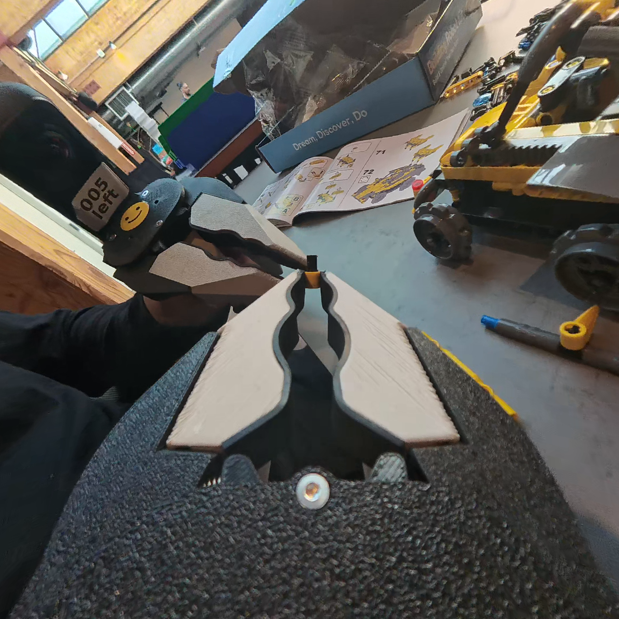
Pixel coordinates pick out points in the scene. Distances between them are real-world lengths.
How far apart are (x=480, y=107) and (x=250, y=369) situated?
319 mm

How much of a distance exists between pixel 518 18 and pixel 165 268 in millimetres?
506

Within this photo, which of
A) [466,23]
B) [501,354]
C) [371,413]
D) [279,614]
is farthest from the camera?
[466,23]

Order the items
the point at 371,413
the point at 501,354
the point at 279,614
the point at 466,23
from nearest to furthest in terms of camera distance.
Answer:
the point at 279,614
the point at 371,413
the point at 501,354
the point at 466,23

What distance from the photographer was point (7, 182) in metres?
3.621

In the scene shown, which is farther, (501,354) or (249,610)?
(501,354)

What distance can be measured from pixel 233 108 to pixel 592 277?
36.33 inches

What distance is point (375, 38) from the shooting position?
1.300ft

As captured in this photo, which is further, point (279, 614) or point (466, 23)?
point (466, 23)

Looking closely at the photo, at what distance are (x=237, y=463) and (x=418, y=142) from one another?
0.345m

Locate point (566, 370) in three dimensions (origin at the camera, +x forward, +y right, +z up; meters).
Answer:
(0.113, 0.101, -0.024)

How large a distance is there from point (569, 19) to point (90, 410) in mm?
359

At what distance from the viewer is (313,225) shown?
33.7 centimetres

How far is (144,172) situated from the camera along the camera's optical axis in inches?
123.51

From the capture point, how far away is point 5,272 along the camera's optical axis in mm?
703

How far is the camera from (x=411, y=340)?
9.2 cm

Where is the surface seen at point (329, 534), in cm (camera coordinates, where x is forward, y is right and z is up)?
(4.7, 0.3, -3.6)

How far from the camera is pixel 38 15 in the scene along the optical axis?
3.454 metres

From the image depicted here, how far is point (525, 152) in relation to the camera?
0.123m

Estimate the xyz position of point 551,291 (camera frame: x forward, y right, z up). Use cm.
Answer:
(13.5, 11.3, 0.9)

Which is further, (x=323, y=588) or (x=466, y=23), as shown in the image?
(x=466, y=23)

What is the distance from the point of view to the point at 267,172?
0.645m
